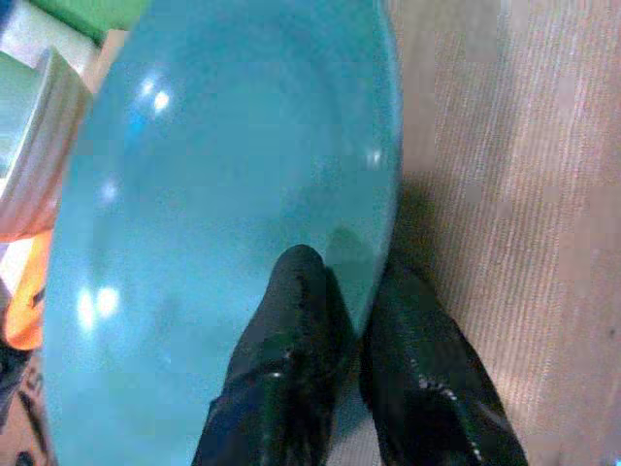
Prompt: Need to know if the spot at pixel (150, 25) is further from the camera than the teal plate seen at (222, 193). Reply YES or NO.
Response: YES

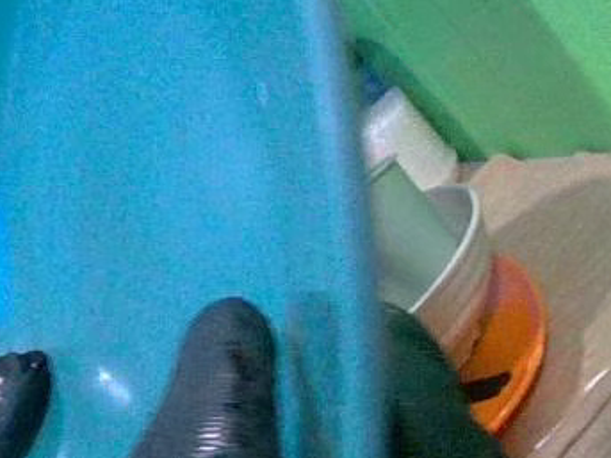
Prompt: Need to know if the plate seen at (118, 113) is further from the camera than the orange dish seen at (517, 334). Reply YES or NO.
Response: NO

